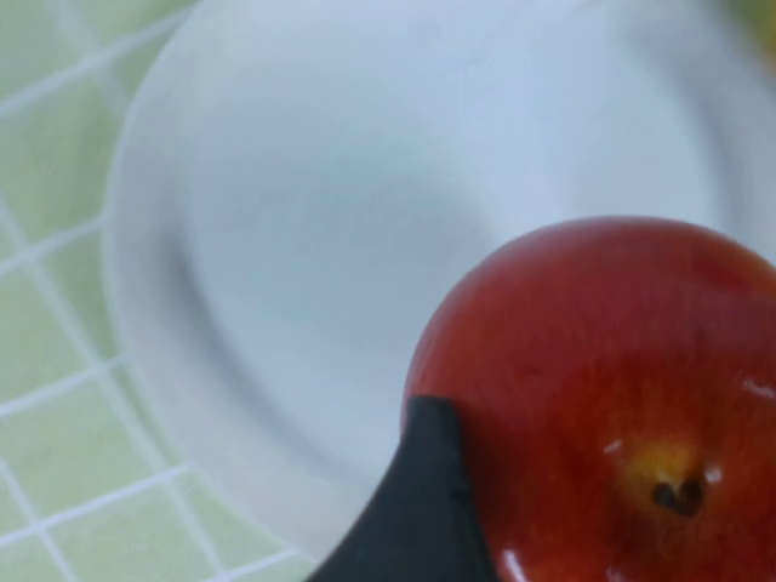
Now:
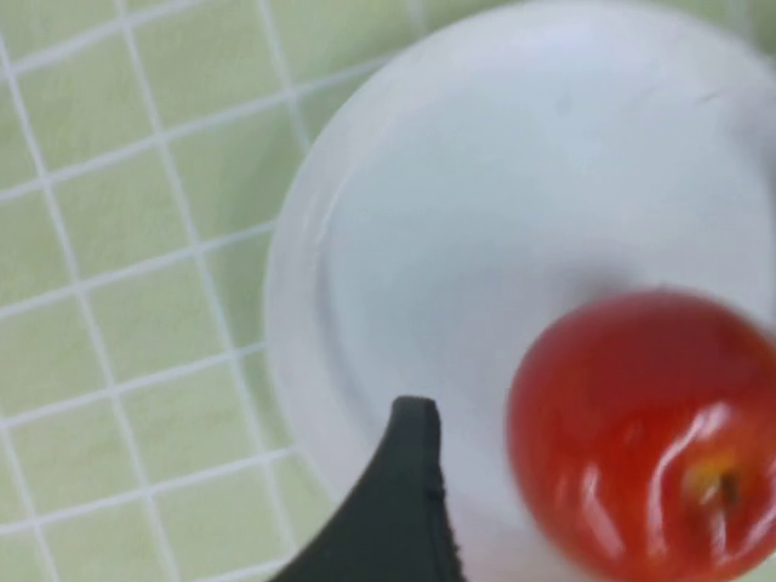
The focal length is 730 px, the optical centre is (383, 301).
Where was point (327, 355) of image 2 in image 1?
[206, 356]
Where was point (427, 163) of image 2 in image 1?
[278, 113]
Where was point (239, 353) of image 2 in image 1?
[106, 367]
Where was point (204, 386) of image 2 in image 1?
[74, 407]
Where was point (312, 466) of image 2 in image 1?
[212, 478]
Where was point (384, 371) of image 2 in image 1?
[275, 362]
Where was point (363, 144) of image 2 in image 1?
[194, 103]
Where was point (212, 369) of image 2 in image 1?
[80, 387]
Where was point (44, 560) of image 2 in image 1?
out of view
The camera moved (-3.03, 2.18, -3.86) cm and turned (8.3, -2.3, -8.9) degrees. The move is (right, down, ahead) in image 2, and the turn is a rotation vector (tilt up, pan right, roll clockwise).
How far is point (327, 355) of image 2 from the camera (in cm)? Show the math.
In image 1: (206, 356)
Lens distortion: small
With the camera's turn undone = (206, 356) rotated by (-8.3, 2.3, 8.9) degrees = (219, 436)
Shift in x = 219 - 327 = -108 px
Pixels from centre = 219 - 383 = -164 px
Depth = (focal length * move right - pixels from centre * move ahead) / shift = (730 * (-3.03) - (-164) * (-3.86)) / (-108) = (-2211.9 - 633.04) / (-108) = -2844.94 / (-108) = 26.3 cm
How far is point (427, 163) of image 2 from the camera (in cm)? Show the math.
In image 1: (278, 113)
Lens distortion: small
With the camera's turn undone = (278, 113) rotated by (-8.3, 2.3, 8.9) degrees = (331, 211)
Shift in x = 331 - 427 = -96 px
Pixels from centre = 331 - 383 = -52 px
Depth = (focal length * move right - pixels from centre * move ahead) / shift = (730 * (-3.03) - (-52) * (-3.86)) / (-96) = (-2211.9 - 200.72) / (-96) = -2412.62 / (-96) = 25.1 cm
